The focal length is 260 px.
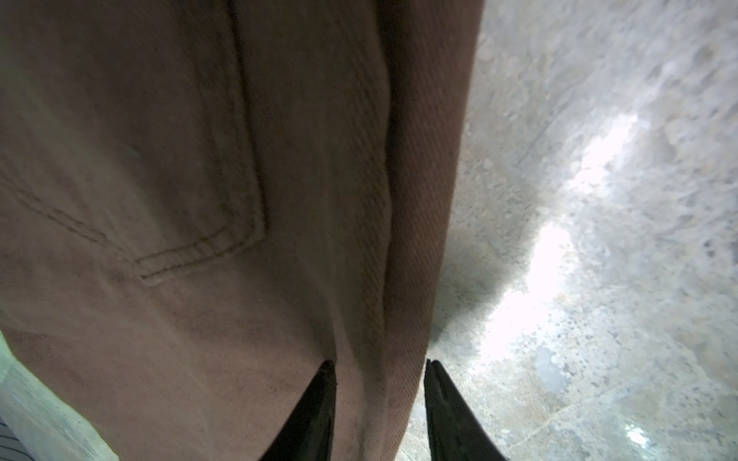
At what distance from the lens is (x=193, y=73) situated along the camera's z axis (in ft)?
0.201

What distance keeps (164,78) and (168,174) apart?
2.4cm

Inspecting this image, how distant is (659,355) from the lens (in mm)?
79

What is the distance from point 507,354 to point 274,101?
0.107 metres

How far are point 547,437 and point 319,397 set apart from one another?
0.313ft

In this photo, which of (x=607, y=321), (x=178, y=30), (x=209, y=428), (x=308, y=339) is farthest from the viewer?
(x=209, y=428)

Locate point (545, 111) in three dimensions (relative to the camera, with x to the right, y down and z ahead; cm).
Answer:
(4.1, -2.7, 6.3)

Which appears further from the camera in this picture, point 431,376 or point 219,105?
point 431,376

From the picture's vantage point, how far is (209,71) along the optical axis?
2.42 inches

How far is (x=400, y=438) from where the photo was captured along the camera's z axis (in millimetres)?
109

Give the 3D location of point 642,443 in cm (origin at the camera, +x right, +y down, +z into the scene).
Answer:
(9.5, 7.3, 9.3)

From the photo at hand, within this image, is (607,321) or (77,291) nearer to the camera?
(607,321)

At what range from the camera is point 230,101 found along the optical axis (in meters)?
0.065

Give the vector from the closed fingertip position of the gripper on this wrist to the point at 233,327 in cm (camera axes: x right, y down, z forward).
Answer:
(-5.7, -1.3, 0.8)

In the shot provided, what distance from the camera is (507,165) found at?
0.230 ft

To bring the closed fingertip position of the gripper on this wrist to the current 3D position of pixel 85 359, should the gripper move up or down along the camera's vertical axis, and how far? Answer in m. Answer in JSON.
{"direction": "down", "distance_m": 0.018}

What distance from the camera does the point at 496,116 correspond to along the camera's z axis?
0.219ft

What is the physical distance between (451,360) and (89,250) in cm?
14.4

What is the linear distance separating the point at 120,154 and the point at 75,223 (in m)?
0.045

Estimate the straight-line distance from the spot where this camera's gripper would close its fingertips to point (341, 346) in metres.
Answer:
0.017

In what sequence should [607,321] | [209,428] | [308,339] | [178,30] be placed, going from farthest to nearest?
[209,428] > [308,339] > [607,321] > [178,30]

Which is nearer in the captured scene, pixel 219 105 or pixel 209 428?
pixel 219 105

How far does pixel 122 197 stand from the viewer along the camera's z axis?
0.256 feet

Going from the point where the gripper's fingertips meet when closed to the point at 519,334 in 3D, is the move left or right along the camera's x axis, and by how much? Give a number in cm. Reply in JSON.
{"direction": "right", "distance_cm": 4.9}

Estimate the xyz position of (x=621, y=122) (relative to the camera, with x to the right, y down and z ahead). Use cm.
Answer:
(5.6, -2.3, 6.0)

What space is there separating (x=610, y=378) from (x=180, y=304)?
15.5 cm

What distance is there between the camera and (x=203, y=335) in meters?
0.105
